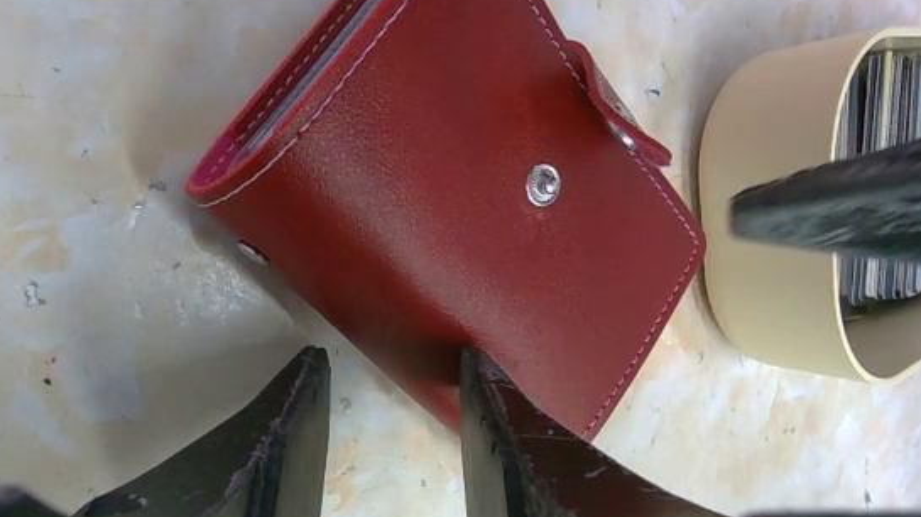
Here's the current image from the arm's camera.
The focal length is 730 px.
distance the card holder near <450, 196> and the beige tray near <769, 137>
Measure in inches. The distance separating the card holder near <450, 196> and the beige tray near <769, 137> is roughly 4.4 inches.
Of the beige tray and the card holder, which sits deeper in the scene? Depth comparison of the beige tray and the card holder: the farther is the beige tray.
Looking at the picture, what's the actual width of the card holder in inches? In reality, the card holder is 2.9 inches wide.
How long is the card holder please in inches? In the real world, the longest dimension of the card holder is about 4.1 inches.
